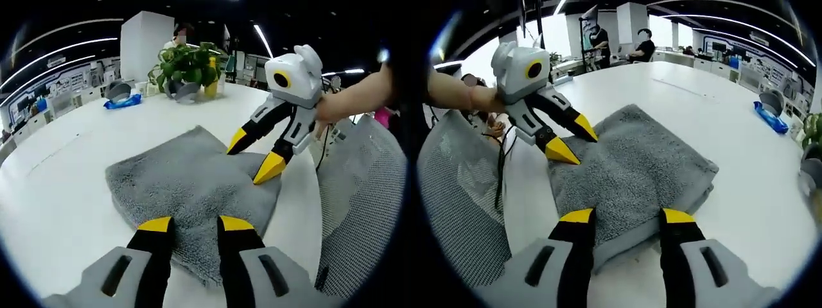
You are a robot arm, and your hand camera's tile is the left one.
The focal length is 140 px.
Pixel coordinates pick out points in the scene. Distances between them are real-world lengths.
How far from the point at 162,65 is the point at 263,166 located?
63.0 cm

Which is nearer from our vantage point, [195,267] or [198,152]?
[195,267]

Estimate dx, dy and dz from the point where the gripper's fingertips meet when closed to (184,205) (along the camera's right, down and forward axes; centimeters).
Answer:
(-1.5, 0.2, 1.1)

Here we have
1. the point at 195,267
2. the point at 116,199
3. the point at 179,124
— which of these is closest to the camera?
the point at 195,267

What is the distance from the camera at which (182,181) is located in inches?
6.44

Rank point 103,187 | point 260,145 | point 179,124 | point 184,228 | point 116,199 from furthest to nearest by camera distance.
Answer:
point 179,124, point 260,145, point 103,187, point 116,199, point 184,228

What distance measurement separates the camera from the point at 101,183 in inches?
6.43

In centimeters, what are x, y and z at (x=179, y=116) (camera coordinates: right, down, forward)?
(-6.5, -11.8, 39.0)

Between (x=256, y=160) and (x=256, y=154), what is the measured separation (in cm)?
2.0

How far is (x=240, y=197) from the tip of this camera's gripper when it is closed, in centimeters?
4.9

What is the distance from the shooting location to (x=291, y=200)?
16.3 centimetres

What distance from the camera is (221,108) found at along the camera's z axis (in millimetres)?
497

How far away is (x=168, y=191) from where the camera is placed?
139 mm

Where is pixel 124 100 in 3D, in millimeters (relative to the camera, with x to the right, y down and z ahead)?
(-323, -235, 476)

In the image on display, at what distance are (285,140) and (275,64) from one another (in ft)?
0.336

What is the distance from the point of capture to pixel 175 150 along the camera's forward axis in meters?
0.212

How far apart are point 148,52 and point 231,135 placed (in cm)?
325.8

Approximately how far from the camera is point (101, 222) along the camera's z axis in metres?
0.115

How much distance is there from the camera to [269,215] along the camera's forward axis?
14.1 centimetres

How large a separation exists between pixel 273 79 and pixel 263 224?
18.7cm

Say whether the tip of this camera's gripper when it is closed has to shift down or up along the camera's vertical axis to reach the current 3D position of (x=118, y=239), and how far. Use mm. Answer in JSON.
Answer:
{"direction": "down", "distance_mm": 39}

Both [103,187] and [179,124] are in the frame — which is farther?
[179,124]

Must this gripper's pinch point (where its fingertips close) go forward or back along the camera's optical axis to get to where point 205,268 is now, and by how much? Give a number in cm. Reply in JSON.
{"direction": "back", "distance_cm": 4.5}

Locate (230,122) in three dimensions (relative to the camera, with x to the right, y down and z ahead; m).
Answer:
(0.083, -0.095, 0.377)

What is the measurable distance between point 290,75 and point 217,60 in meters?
0.578

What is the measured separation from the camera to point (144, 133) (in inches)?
11.57

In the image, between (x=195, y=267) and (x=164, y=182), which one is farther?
(x=164, y=182)
